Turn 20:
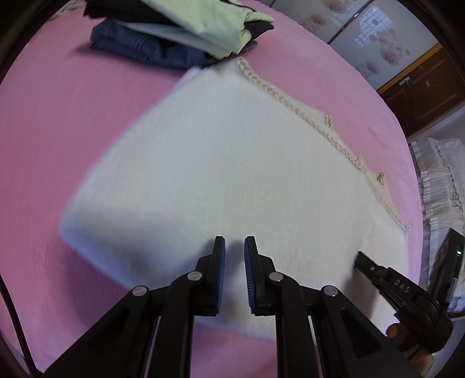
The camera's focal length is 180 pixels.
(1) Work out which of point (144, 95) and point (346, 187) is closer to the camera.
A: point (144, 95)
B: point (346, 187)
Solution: A
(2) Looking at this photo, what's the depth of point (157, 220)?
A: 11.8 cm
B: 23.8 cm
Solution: A
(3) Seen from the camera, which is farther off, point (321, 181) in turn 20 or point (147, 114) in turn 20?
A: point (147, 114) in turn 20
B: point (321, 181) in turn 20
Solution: B
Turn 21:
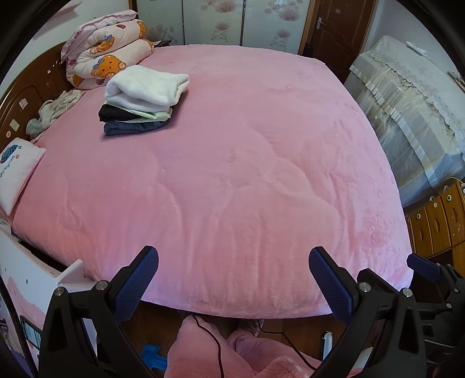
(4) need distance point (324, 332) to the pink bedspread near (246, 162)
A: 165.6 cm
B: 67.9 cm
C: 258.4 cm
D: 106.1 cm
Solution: D
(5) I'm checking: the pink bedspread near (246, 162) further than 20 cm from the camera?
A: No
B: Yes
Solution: B
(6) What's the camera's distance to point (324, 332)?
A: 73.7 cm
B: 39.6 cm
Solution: A
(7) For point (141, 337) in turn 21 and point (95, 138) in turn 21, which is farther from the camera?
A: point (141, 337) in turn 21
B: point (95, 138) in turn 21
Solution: A
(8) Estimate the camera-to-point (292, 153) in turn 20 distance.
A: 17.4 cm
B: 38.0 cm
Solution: A
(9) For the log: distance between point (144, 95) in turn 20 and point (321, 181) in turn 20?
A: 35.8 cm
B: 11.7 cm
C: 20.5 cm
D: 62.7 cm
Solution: C
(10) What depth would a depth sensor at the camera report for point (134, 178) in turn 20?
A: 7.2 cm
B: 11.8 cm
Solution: B
